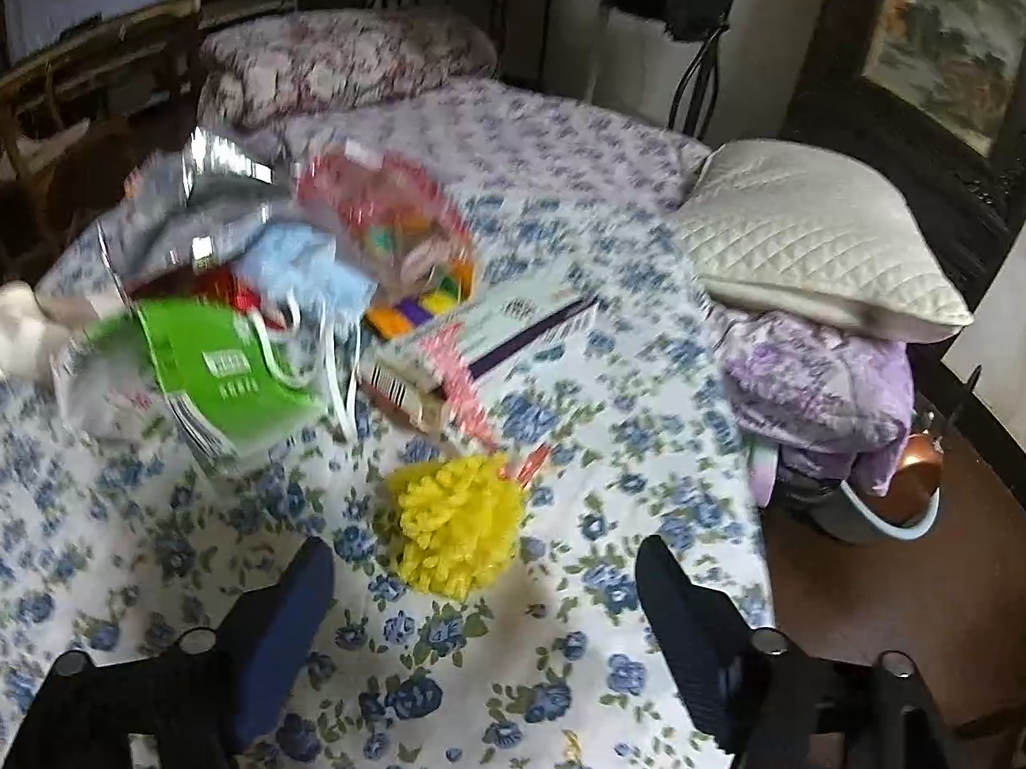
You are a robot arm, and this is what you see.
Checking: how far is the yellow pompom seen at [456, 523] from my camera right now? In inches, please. The camera is 5 in from the yellow pompom seen at [456, 523].
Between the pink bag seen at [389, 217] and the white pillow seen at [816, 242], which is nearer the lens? The pink bag is closer to the camera.
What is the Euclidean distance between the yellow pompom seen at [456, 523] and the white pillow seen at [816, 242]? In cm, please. I get 46 cm.
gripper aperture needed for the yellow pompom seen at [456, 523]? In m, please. 0.03 m wide.
